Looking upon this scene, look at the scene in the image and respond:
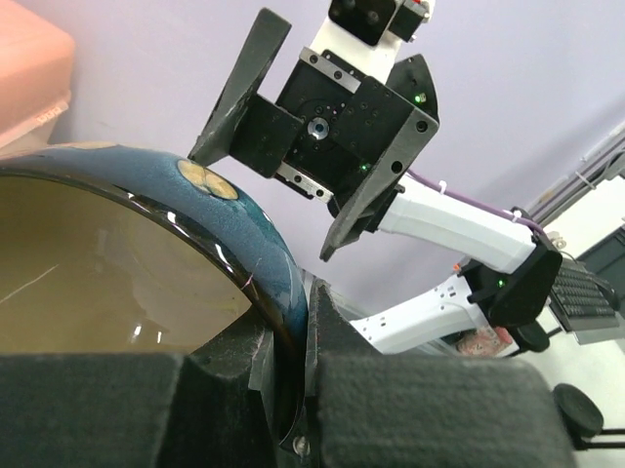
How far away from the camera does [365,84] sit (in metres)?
0.261

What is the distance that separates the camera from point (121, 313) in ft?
0.503

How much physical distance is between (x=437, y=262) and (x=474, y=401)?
86.8 centimetres

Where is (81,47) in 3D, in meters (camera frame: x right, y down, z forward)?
(-0.391, -0.320, 0.631)

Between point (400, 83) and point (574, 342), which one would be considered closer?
point (400, 83)

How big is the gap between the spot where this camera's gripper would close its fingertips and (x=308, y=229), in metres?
0.678

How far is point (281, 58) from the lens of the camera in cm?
61.4

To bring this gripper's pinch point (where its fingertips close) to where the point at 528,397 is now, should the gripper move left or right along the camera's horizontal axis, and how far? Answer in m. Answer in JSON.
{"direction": "right", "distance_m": 0.024}

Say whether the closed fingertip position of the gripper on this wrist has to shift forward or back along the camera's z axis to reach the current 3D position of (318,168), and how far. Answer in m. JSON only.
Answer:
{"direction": "forward", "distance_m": 0.150}

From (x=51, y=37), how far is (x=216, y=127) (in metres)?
0.530

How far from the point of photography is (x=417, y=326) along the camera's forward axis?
51.3cm

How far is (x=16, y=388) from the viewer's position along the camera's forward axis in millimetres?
32

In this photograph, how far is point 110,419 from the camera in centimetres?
3.0

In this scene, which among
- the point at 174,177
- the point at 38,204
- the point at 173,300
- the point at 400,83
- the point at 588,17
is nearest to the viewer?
the point at 174,177

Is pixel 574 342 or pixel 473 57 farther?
pixel 574 342

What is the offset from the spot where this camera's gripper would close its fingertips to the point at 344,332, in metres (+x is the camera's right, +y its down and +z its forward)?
(0.014, 0.004, -0.058)

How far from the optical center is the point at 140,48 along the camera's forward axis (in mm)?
629

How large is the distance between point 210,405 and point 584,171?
0.818m

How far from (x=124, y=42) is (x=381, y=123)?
1.849 ft

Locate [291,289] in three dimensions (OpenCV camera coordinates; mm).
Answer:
(-7, 14, 107)

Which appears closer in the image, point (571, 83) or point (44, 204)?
point (44, 204)

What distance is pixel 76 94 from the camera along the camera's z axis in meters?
0.679

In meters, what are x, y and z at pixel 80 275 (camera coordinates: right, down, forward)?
(-0.092, 0.014, 0.148)

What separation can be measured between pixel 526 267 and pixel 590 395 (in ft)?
7.344

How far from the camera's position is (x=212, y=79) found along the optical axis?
655mm

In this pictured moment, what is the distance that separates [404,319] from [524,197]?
1.322 ft

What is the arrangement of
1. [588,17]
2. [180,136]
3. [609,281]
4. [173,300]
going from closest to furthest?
[173,300], [588,17], [180,136], [609,281]
